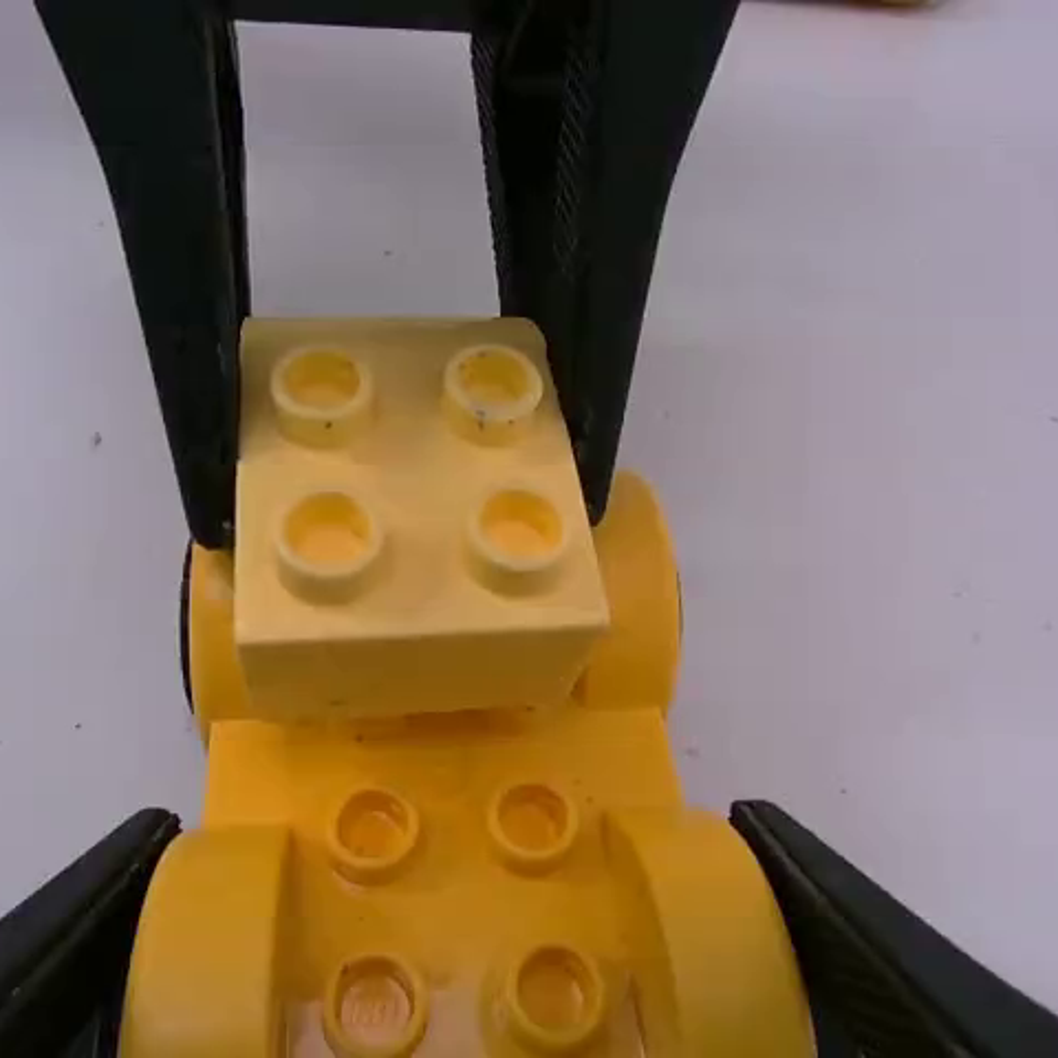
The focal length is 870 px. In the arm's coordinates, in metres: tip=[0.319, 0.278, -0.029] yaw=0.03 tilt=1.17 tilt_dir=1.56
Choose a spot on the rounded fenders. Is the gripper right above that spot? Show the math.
Rounded fenders: at (208, 951)
Spot straight below the gripper: (465, 856)
Gap right in the picture ≈ -0.022 m
Gap up in the picture ≈ -0.015 m
Picture right, in the arm's axes = (cos(yaw), sin(yaw)) = (cos(0.03), sin(0.03)) = (1.000, 0.030)
Picture up, in the arm's axes = (-sin(yaw), cos(yaw)) = (-0.030, 1.000)
Move = gap right * picture right + gap up * picture up = -0.022 * (1.000, 0.030) + (-0.015) * (-0.030, 1.000) = (-0.022, -0.016) m
Goal = tip + move = (0.319, 0.278) + (-0.022, -0.016) = (0.297, 0.262) m
Length of the move = sqrt((-0.022)^2 + (-0.016)^2) = 0.027 m
Lined up (within 0.02 m)? 0.027 >= 0.02, so no
